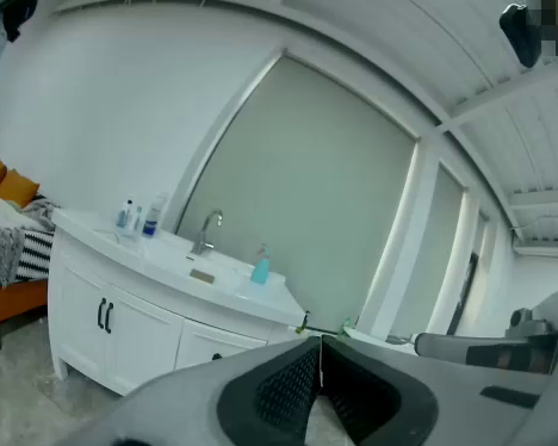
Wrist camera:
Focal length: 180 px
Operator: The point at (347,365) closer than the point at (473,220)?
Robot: Yes
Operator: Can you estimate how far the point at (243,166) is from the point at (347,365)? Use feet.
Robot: 4.3
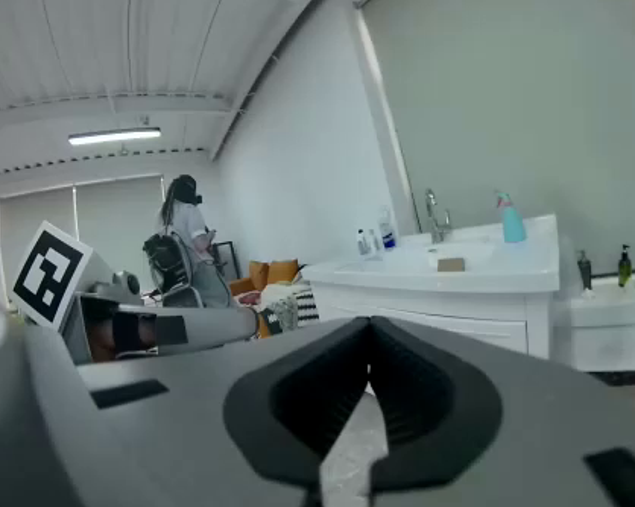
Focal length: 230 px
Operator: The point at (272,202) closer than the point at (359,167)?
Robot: No
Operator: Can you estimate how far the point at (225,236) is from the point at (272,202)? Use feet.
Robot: 7.4
